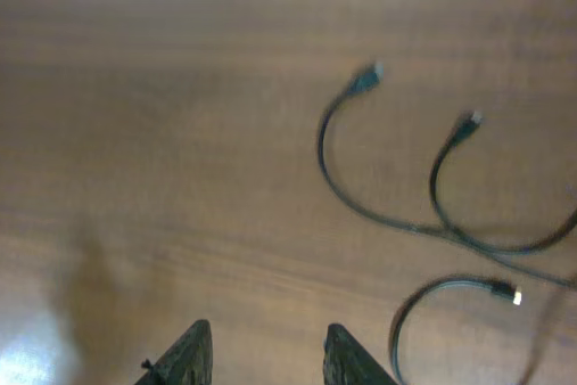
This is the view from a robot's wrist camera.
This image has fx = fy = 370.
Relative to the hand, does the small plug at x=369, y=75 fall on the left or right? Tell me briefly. My answer: right.
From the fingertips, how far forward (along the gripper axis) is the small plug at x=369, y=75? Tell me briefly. About 408 millimetres along the axis.
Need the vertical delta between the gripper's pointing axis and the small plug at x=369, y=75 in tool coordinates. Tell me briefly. Move 27 millimetres up.
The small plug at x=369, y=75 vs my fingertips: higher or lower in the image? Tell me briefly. In the image, the small plug at x=369, y=75 appears higher than the fingertips.
